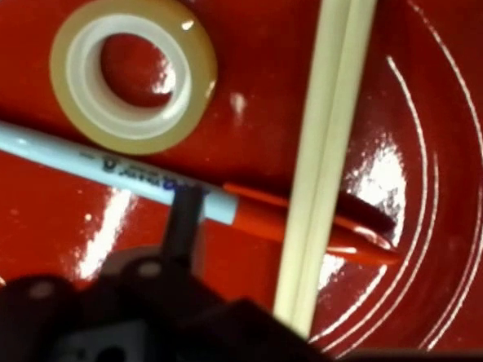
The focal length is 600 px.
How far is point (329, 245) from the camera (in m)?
0.179
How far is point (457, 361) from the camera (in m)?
0.093
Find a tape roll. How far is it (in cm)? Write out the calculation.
Location: (133, 130)
Edges: (58, 101), (210, 44)
Size in the image = sqrt((210 - 58)^2 + (101 - 44)^2) = 162 px
Real size: about 4.6 cm
Depth = focal length * real size / size in the image = 600 * 4.6 / 162 = 17.0 cm
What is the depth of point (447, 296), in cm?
18.7
